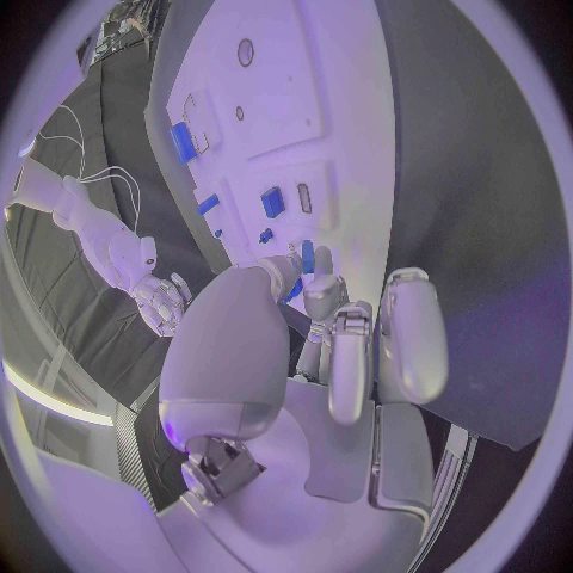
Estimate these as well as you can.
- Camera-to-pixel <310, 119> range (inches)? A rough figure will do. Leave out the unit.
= 4
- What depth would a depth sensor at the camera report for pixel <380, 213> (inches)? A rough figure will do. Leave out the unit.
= 4
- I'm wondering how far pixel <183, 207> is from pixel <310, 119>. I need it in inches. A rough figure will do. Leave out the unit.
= 24
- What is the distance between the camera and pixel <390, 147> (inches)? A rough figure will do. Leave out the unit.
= 3
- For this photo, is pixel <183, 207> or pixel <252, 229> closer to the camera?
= pixel <252, 229>
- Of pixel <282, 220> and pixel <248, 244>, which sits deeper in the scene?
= pixel <248, 244>
